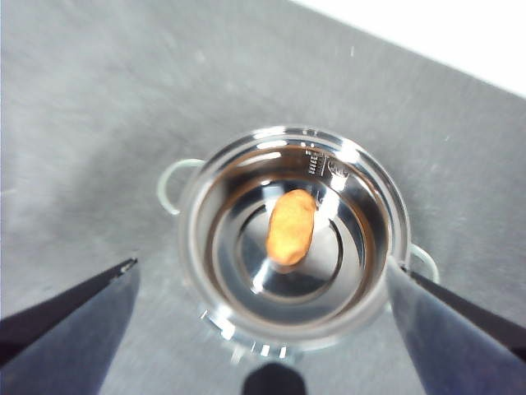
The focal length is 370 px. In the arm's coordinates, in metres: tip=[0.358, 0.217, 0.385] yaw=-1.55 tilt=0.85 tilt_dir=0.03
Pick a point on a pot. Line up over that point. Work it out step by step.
Pot: at (191, 248)
Going straight down, the gripper lands at: (267, 340)
Gap right in the image ≈ -0.080 m
Gap up in the image ≈ 0.089 m
Image right, in the arm's axes = (cos(yaw), sin(yaw)) = (cos(-1.55), sin(-1.55)) = (0.021, -1.000)
Image up, in the arm's axes = (-sin(yaw), cos(yaw)) = (1.000, 0.021)
Move = gap right × image right + gap up × image up = -0.080 × (0.021, -1.000) + 0.089 × (1.000, 0.021) = (0.087, 0.082) m
Target = tip + move = (0.358, 0.217) + (0.087, 0.082) = (0.445, 0.299) m
Length of the move = √(0.087² + 0.082²) = 0.120 m
Lined up before the move (within 0.02 m)? 0.120 ≥ 0.02, so no
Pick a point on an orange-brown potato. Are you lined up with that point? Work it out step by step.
Orange-brown potato: at (292, 226)
Going straight down, the gripper lands at: (267, 340)
Gap right in the image ≈ 0.026 m
Gap up in the image ≈ 0.120 m
Image right, in the arm's axes = (cos(yaw), sin(yaw)) = (cos(-1.55), sin(-1.55)) = (0.021, -1.000)
Image up, in the arm's axes = (-sin(yaw), cos(yaw)) = (1.000, 0.021)
Move = gap right × image right + gap up × image up = 0.026 × (0.021, -1.000) + 0.120 × (1.000, 0.021) = (0.121, -0.023) m
Target = tip + move = (0.358, 0.217) + (0.121, -0.023) = (0.479, 0.194) m
Length of the move = √(0.121² + (-0.023)²) = 0.123 m
Lined up (within 0.02 m)? 0.123 ≥ 0.02, so no
